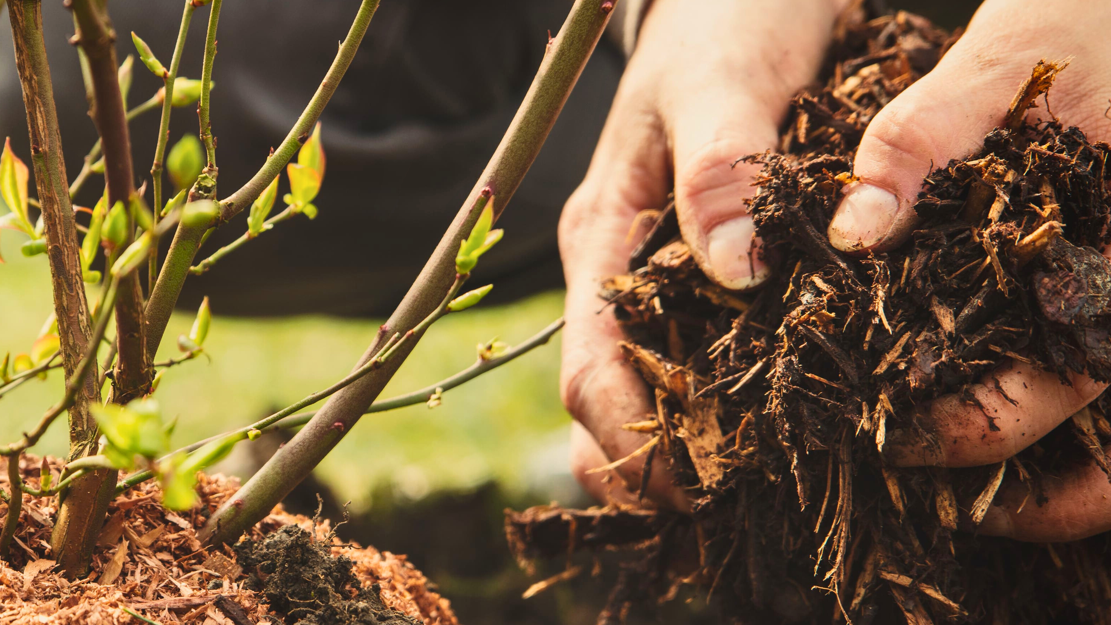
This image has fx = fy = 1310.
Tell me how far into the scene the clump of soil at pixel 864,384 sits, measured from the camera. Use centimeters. approx. 32 cm
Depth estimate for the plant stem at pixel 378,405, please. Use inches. approx. 12 in
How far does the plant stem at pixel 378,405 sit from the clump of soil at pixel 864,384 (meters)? approx. 0.12 m
